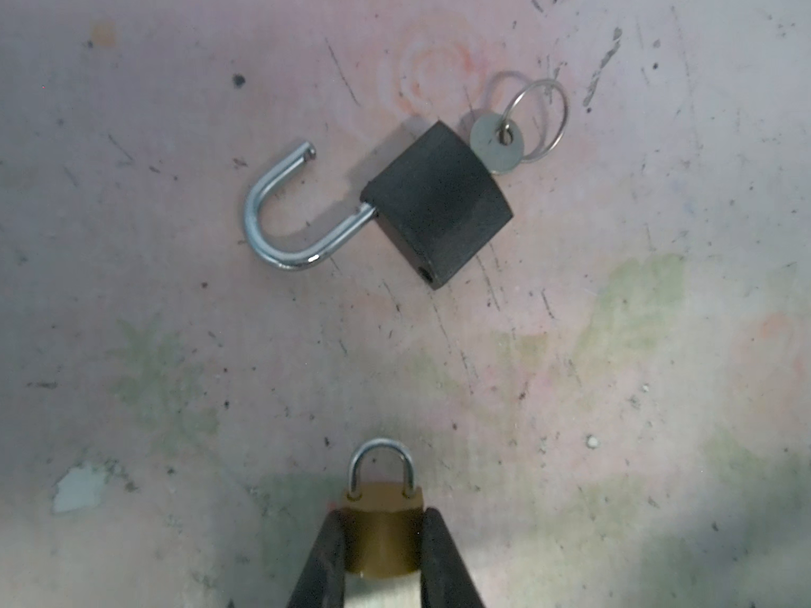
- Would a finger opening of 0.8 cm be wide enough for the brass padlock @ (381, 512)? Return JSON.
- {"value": false}
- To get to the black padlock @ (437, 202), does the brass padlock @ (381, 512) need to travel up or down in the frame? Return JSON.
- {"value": "up"}
